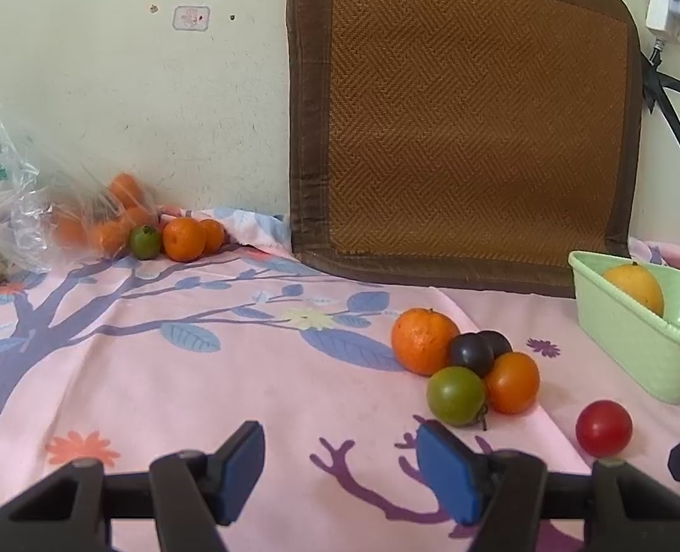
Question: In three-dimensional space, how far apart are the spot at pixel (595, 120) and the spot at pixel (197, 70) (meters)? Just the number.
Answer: 0.404

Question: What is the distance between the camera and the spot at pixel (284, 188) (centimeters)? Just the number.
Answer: 46.1

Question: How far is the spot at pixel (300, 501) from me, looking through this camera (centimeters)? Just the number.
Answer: 16.3

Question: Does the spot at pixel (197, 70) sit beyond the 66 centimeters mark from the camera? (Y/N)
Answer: N.

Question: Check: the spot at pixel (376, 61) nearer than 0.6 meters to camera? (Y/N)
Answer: Y.

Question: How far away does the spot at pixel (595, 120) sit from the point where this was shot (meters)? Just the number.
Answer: 0.438

